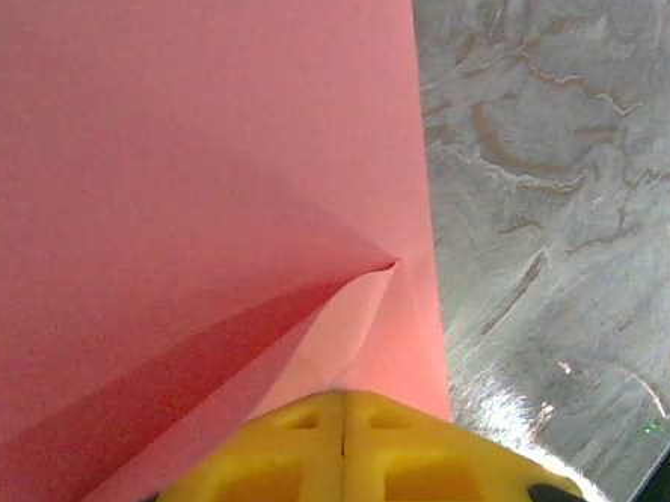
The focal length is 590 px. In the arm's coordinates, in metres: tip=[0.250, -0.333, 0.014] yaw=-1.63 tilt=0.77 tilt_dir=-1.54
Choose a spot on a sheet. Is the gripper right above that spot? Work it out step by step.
Sheet: pixel (144, 142)
Going straight down, the gripper lands at: (334, 422)
Gap right in the picture: about -0.026 m
Gap up in the picture: about 0.052 m
Picture right, in the arm's axes = (cos(yaw), sin(yaw)) = (cos(-1.63), sin(-1.63)) = (-0.059, -0.998)
Picture up, in the arm's axes = (-sin(yaw), cos(yaw)) = (0.998, -0.059)
Move = gap right * picture right + gap up * picture up = -0.026 * (-0.059, -0.998) + 0.052 * (0.998, -0.059) = (0.053, 0.023) m
Goal = tip + move = (0.250, -0.333) + (0.053, 0.023) = (0.303, -0.310) m
Length of the move = sqrt(0.053^2 + 0.023^2) = 0.058 m
Lined up (within 0.02 m)? 0.058 >= 0.02, so no
